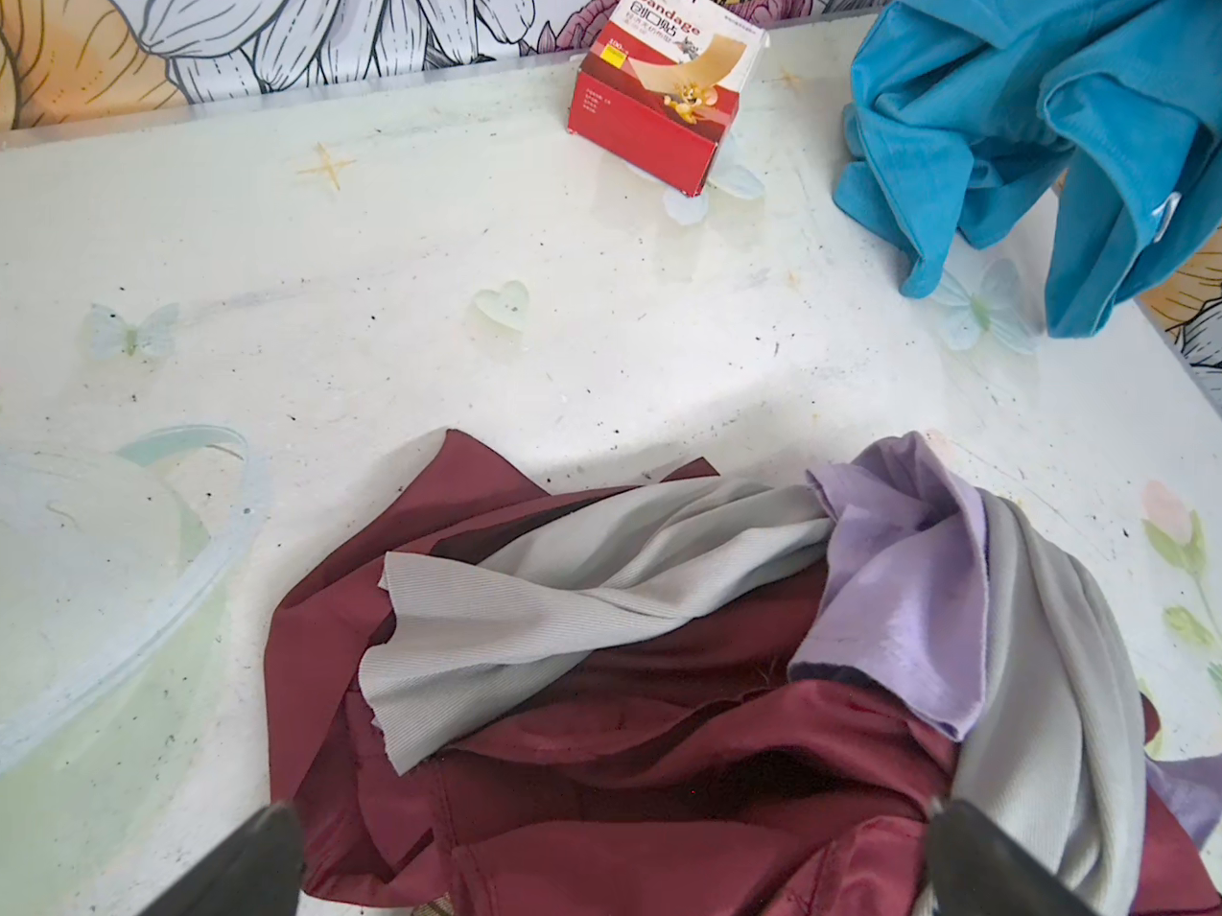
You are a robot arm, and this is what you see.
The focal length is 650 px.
Planning a pinch grasp on the red bandage box: how wide is it (cm)? Digits only.

10.6

Tell me the distance between the camera and the bright turquoise-blue cloth. Use cm. Digits only.

36.4

Report the point-to-point distance between the bright turquoise-blue cloth seen at [1092, 56] and the red bandage box seen at [670, 59]. Use cm. Digits only.

25.2

